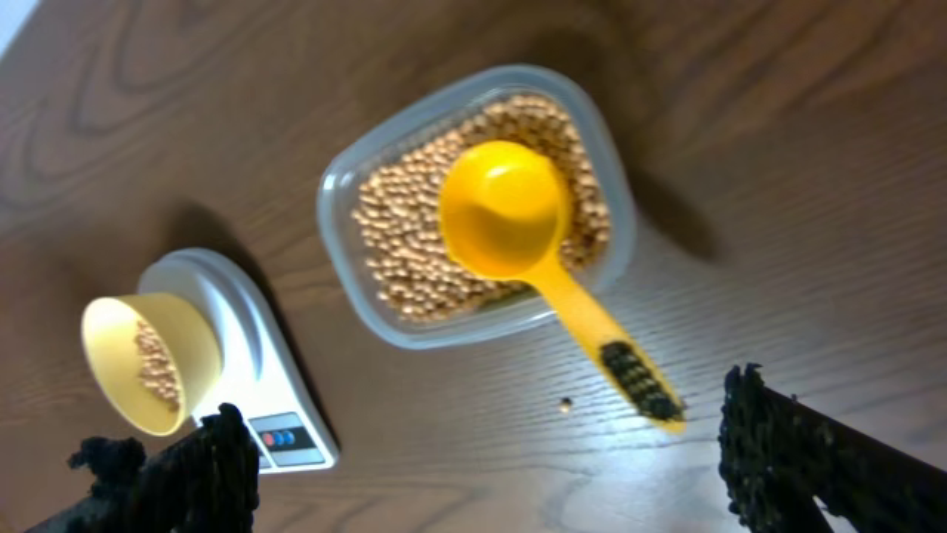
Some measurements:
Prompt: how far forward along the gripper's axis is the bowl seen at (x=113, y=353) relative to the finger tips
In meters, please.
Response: 0.263 m

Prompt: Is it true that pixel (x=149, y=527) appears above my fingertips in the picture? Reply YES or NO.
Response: NO

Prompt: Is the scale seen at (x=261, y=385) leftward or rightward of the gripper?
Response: left

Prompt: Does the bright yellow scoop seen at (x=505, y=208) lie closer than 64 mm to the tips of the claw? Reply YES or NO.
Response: NO

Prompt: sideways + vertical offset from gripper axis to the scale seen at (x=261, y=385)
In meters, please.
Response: 0.178 m left; 0.192 m down

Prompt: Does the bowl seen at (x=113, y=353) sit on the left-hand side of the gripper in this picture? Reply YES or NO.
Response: YES

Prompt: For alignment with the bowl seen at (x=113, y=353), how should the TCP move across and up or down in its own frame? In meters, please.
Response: 0.305 m left; 0.166 m down

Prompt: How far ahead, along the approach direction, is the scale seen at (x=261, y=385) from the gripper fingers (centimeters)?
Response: 25.4 cm

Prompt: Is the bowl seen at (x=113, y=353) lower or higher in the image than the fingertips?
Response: higher

